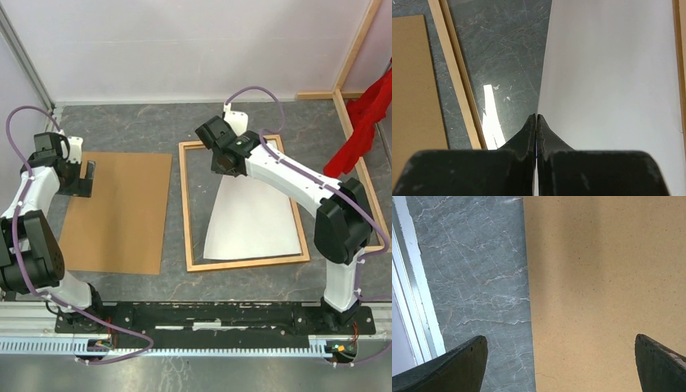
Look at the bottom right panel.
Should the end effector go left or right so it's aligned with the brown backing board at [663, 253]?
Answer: right
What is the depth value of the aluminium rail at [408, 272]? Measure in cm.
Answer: 24.6
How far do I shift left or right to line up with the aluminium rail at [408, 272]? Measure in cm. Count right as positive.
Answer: -14.7
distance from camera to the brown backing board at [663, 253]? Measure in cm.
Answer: 19.1
